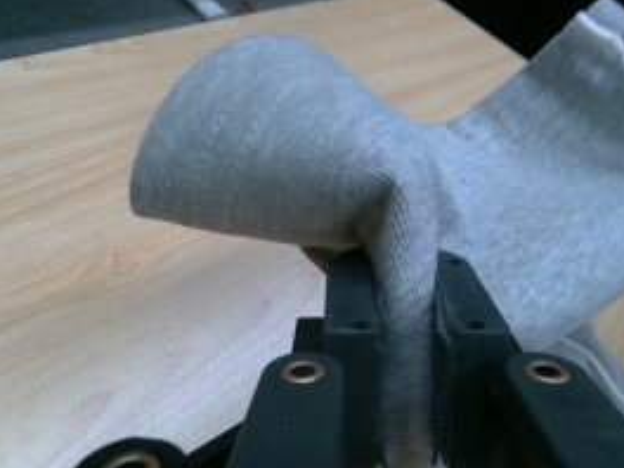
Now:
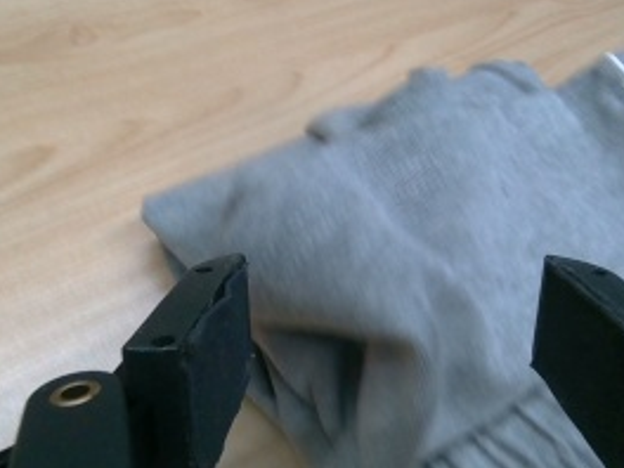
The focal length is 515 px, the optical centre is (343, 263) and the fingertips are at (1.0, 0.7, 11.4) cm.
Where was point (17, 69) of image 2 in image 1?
[70, 311]
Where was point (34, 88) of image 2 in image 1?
[88, 330]
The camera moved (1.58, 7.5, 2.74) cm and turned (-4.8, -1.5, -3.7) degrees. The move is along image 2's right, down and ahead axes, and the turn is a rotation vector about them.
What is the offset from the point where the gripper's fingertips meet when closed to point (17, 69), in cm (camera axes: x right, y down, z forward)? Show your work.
Same point in image 1: (70, 311)
Lens distortion: small
Without the rotation = (70, 311) rotated by (4.8, 1.5, 3.7) degrees = (87, 250)
Disparity in y = 250 − 69 = 181 px
Pixels from centre = 250 − 263 = -13 px
Depth = (focal length × move down − pixels from centre × move ahead) ÷ disparity = (515 × 7.5 − (-13) × 2.74) ÷ 181 = (3862.5 − (-35.62)) ÷ 181 = 3898.12 ÷ 181 = 21.5 cm
Right of the camera = (x − centre x) × depth ÷ focal length = (17 − 343) × 21.5 ÷ 515 = -13.6 cm
Down from the camera = (y − centre y) × depth ÷ focal length = (69 − 263) × 21.5 ÷ 515 = -8.1 cm
From the fingertips = (right, down, depth) − fingertips = (-13.6, -8.1, 21.5) − (1.0, 0.7, 11.4) = (-14.6, -8.8, 10.1) cm
Between the fingers? no
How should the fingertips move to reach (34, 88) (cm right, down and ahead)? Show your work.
Same point in image 1: (88, 330)
Lens distortion: small
Without the rotation = (88, 330) rotated by (4.8, 1.5, 3.7) degrees = (104, 270)
Disparity in y = 270 − 88 = 182 px
Pixels from centre = 270 − 263 = 7 px
Depth = (focal length × move down − pixels from centre × move ahead) ÷ disparity = (515 × 7.5 − 7 × 2.74) ÷ 182 = (3862.5 − 19.18) ÷ 182 = 3843.32 ÷ 182 = 21.1 cm
Right of the camera = (x − centre x) × depth ÷ focal length = (34 − 343) × 21.1 ÷ 515 = -12.7 cm
Down from the camera = (y − centre y) × depth ÷ focal length = (88 − 263) × 21.1 ÷ 515 = -7.2 cm
From the fingertips = (right, down, depth) − fingertips = (-12.7, -7.2, 21.1) − (1.0, 0.7, 11.4) = (-13.7, -7.9, 9.7) cm
Between the fingers? no
